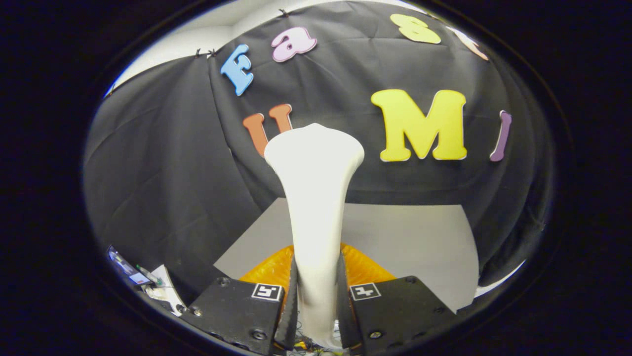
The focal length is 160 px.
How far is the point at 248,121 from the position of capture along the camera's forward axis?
67.7 cm

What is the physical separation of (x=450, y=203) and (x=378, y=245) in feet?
1.801

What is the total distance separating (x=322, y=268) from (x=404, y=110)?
566 millimetres

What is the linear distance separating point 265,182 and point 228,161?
0.257 meters

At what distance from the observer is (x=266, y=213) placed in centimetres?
42.6

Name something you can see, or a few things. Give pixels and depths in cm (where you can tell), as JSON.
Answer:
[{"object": "orange garment", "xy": [363, 267], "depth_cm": 9.4}, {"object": "white garment steamer", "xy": [316, 198]}]

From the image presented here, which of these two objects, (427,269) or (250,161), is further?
(250,161)

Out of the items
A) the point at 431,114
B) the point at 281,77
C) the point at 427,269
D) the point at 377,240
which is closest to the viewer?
the point at 427,269

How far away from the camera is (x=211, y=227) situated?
26.55 inches

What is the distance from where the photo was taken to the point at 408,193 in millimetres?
610

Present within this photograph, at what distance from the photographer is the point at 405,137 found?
49.2cm

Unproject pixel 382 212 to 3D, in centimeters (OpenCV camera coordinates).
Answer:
(14.6, 8.4, 34.7)

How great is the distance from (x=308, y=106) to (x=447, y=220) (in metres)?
0.620

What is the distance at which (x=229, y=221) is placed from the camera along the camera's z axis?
0.780m

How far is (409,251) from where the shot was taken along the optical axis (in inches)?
9.05

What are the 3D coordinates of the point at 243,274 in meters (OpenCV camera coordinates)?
(-0.149, 0.206, 0.226)

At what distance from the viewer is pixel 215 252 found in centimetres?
66.7

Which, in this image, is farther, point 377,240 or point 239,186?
point 239,186
